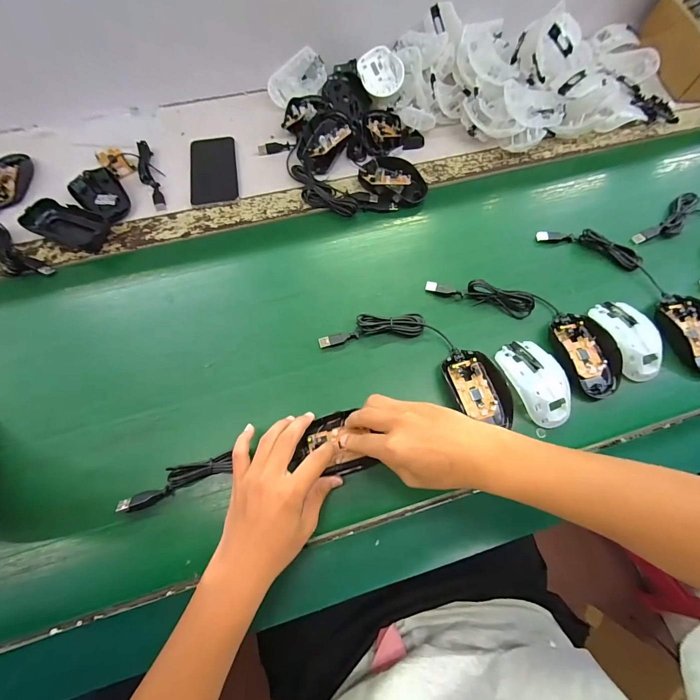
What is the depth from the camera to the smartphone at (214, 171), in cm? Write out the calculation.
Edges: (215, 138), (214, 203)
True size parallel to the image plane: about 9.9 cm
Size in pixels = sqrt((215 - 214)^2 + (203 - 138)^2) = 65 px
Focal length: about 320 px
Distance = focal length * true size / size in pixels = 320 * 9.9 / 65 = 48.7 cm
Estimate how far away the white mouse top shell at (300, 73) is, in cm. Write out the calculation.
Edges: (273, 102), (322, 60)
True size parallel to the image plane: about 10.8 cm
Size in pixels = sqrt((322 - 273)^2 + (102 - 60)^2) = 65 px
Distance = focal length * true size / size in pixels = 320 * 10.8 / 65 = 53.2 cm
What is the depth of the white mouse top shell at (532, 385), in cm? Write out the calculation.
Edges: (513, 341), (563, 424)
True size parallel to the image plane: about 11.1 cm
Size in pixels = sqrt((563 - 513)^2 + (424 - 341)^2) = 97 px
Distance = focal length * true size / size in pixels = 320 * 11.1 / 97 = 36.6 cm
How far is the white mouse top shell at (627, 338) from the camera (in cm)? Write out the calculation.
Edges: (607, 301), (653, 378)
True size parallel to the image plane: about 10.9 cm
Size in pixels = sqrt((653 - 607)^2 + (378 - 301)^2) = 90 px
Distance = focal length * true size / size in pixels = 320 * 10.9 / 90 = 38.8 cm
